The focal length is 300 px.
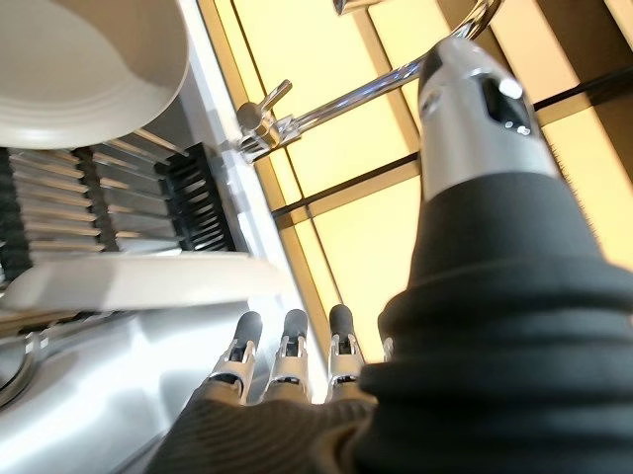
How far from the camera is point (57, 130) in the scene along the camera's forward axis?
0.258 metres

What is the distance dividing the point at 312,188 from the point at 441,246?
50.8 centimetres

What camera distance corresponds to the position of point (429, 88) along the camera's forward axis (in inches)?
2.89

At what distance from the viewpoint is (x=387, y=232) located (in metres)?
0.527

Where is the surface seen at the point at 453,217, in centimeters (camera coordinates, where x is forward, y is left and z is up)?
(5.8, -2.7, 0.5)

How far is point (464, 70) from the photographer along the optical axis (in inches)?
2.65

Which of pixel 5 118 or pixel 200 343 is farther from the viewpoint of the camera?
pixel 200 343

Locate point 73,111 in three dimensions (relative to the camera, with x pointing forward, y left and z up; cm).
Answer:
(25.4, 20.3, 11.1)

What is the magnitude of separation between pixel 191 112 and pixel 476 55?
0.466 metres

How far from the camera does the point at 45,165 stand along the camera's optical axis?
0.898 feet

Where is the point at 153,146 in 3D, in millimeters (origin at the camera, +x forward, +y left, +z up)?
(403, 214, 128)

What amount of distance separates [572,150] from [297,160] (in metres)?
0.454

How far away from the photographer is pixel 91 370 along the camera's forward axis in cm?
39.1

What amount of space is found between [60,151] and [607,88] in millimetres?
744

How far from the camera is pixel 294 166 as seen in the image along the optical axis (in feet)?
1.850

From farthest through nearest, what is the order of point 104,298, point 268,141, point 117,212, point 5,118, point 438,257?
point 268,141 > point 117,212 > point 5,118 > point 104,298 > point 438,257

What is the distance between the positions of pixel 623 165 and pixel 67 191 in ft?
2.436

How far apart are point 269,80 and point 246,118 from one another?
251 mm

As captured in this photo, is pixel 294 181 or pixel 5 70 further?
pixel 294 181

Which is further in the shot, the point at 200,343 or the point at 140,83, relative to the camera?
the point at 200,343

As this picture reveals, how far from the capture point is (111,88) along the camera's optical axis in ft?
0.842

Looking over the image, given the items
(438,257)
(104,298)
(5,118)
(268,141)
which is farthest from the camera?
(268,141)

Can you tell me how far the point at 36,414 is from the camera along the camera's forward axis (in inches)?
12.79
